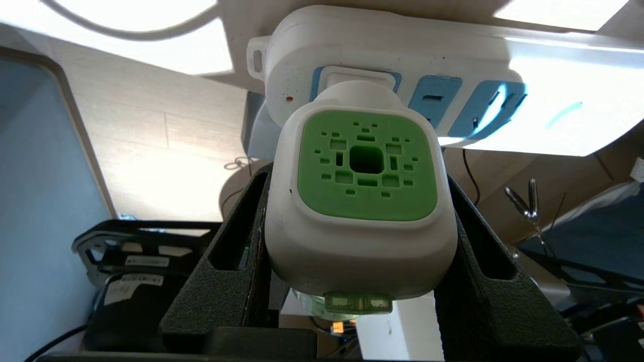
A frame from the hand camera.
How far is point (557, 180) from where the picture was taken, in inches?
44.5 inches
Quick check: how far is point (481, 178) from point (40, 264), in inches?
62.5 inches
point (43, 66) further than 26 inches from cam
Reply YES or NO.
YES
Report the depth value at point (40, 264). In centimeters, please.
104.2 centimeters
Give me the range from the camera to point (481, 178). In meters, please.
1.313 meters
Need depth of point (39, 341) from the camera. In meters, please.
1.115 meters
